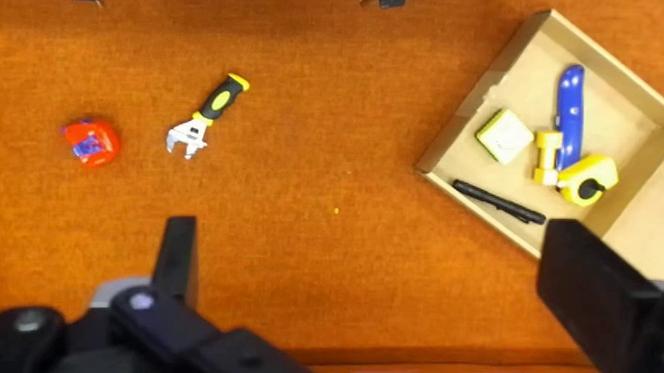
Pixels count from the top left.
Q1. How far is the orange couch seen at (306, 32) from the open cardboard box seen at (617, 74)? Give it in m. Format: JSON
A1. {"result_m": 0.391}

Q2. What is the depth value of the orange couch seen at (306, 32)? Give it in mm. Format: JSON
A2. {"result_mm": 786}

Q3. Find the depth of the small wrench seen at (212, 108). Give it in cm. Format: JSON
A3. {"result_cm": 75.3}

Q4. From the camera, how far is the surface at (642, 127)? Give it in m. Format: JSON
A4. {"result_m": 0.894}

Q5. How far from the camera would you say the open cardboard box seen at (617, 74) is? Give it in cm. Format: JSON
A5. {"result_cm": 83.1}

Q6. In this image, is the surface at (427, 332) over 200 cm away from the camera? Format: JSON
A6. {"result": false}

